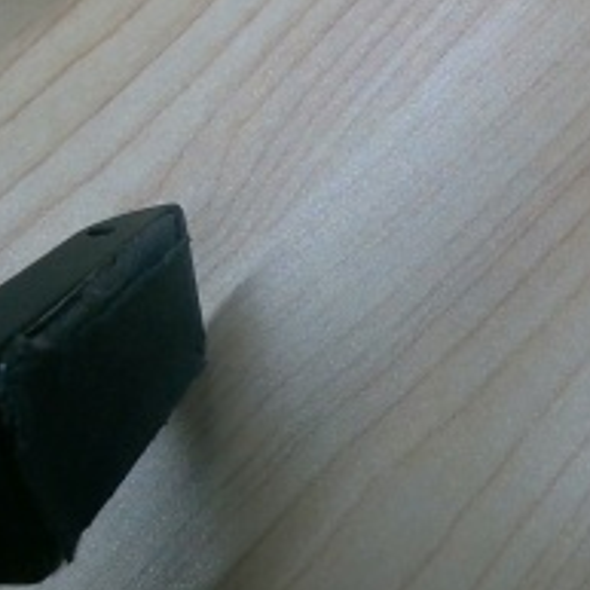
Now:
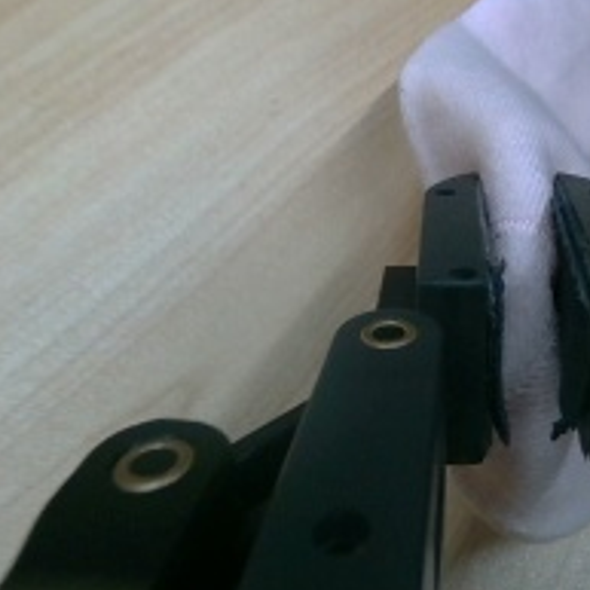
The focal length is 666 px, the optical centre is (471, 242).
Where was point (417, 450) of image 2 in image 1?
on the gripper
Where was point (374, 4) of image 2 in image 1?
out of view
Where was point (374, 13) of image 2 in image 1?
out of view
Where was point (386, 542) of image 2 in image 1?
on the gripper
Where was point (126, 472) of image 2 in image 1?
on the gripper
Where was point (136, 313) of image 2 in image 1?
out of view
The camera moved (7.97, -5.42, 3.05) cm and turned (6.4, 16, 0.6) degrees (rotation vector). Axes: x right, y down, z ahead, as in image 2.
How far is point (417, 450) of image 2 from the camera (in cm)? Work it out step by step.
In image 1: it moves with the camera, so can't triangulate
Estimated depth ≈ 5.7 cm
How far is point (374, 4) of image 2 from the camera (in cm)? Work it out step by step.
In image 1: out of view, so can't triangulate
Estimated depth ≈ 16.4 cm
